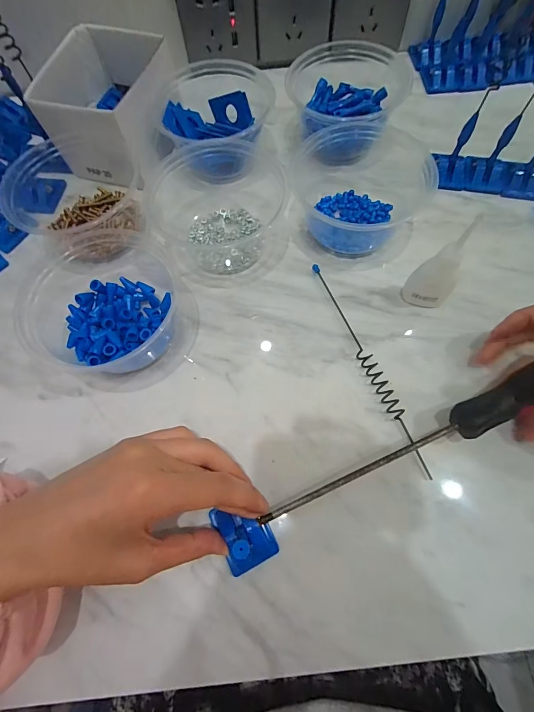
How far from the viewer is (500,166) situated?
0.328 metres

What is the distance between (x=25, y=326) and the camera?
0.992 feet

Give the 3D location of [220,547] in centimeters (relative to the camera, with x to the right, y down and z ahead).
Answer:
(-2.9, 11.9, 20.9)

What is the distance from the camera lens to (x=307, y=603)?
21.7cm

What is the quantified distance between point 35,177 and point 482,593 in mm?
517

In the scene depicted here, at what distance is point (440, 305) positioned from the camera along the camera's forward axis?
287 millimetres

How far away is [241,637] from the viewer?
0.692ft

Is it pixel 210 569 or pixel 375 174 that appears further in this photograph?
pixel 375 174

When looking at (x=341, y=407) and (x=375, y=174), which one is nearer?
(x=341, y=407)

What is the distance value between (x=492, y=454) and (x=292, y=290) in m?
0.201

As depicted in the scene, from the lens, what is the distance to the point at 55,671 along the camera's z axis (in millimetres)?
207

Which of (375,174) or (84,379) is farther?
(375,174)

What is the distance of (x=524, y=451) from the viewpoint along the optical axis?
24.1 centimetres

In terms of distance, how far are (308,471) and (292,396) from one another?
5.8 cm

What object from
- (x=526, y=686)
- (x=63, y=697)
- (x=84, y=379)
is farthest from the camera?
(x=526, y=686)

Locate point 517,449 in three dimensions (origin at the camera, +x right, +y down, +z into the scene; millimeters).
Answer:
(181, 67, 243)

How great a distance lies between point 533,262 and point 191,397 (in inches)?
12.54

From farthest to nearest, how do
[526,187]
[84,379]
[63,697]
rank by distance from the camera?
[526,187] → [84,379] → [63,697]

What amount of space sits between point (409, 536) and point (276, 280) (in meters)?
0.224

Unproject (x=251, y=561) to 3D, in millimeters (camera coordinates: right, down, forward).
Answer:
(-10, 135, 220)

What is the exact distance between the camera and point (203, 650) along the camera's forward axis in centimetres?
20.9

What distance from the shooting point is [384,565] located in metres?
0.221

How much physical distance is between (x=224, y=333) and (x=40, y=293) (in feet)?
0.597
